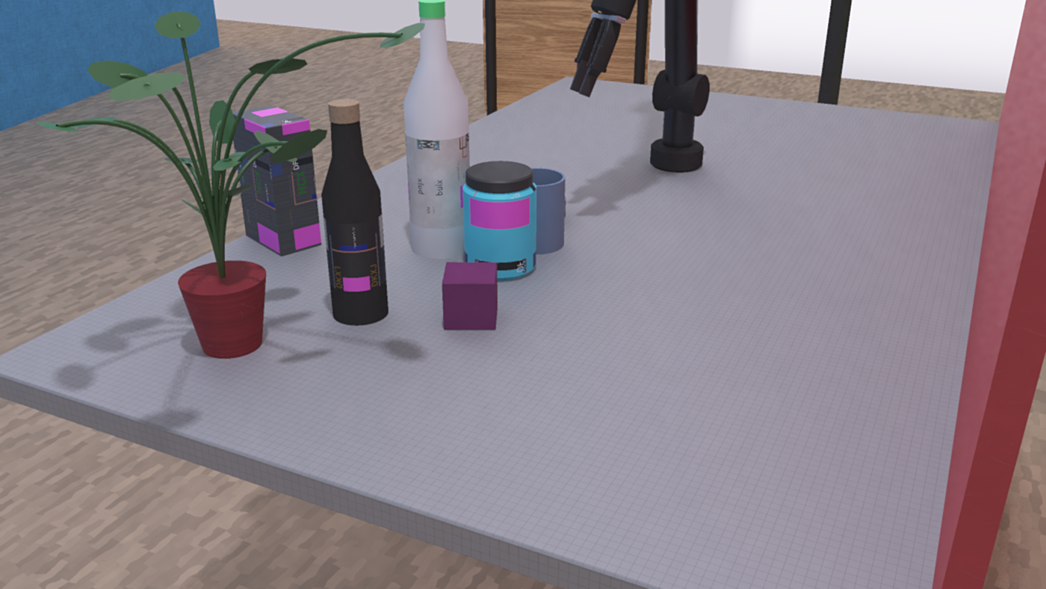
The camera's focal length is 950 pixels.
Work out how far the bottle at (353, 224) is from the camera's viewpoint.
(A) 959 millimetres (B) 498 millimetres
A
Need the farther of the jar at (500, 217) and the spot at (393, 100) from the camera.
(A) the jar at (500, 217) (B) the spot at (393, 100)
B
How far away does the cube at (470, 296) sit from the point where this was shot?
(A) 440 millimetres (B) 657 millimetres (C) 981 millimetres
C
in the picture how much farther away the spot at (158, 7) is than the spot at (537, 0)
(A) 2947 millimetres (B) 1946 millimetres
A
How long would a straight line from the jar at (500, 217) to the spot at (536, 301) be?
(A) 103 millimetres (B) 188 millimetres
A
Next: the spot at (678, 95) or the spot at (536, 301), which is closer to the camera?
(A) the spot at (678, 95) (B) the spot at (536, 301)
B
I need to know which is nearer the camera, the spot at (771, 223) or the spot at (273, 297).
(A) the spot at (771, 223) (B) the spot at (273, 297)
B
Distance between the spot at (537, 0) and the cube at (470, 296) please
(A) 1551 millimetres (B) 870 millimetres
A
